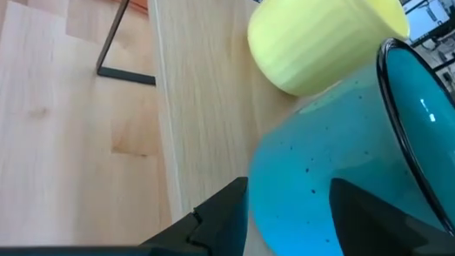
Which way could the thin black strip at 424,185 slide in the image and risk hitting the yellow mug at 324,23, right or left?
(A) right
(B) left
-> B
Cropping steadily from the left border, which object starts losing pixels first: the thin black strip at 424,185 or the yellow mug at 324,23?
(A) the thin black strip
(B) the yellow mug
-> B
If the teal mug at 381,136 were nudged toward the picture's centre line, which way would it travel, left or right?
(A) left
(B) right
-> A
Working up from the photo's lower edge, would the teal mug at 381,136 be met later than the yellow mug at 324,23?
(A) no
(B) yes
-> A
